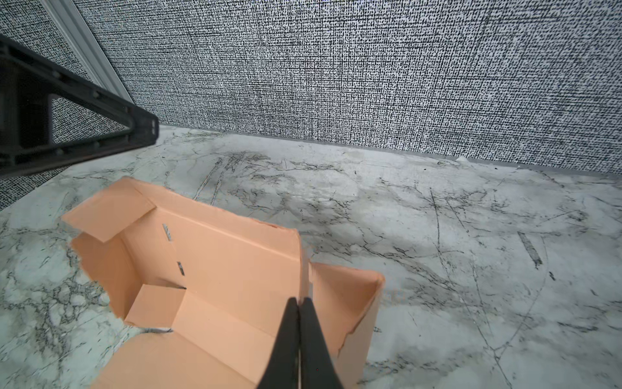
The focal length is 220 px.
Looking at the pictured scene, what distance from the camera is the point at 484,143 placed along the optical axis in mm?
367

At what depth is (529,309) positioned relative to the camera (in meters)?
0.216

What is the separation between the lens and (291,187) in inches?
14.83

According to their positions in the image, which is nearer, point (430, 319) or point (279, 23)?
point (430, 319)

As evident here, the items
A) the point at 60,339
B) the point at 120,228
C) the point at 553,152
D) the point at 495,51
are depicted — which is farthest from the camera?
the point at 553,152

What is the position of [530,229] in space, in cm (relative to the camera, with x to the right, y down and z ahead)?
(28.8, 4.8, 27.5)

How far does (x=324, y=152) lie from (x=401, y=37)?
20.6cm

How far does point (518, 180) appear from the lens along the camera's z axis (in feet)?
1.083

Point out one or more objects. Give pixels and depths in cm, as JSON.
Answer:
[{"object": "back wall", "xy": [228, 249], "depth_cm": 15.5}]

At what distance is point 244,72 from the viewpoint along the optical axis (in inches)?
17.61

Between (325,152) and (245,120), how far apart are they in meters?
0.221

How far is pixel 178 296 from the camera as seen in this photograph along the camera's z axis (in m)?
0.217

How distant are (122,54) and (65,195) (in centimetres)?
32.9

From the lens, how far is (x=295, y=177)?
392 millimetres

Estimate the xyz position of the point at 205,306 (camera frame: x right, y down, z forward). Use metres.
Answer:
(-0.095, 0.106, 0.211)

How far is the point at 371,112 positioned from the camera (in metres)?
0.401

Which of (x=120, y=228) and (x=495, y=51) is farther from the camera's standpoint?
(x=495, y=51)

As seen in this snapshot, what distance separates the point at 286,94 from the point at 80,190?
43.7 centimetres
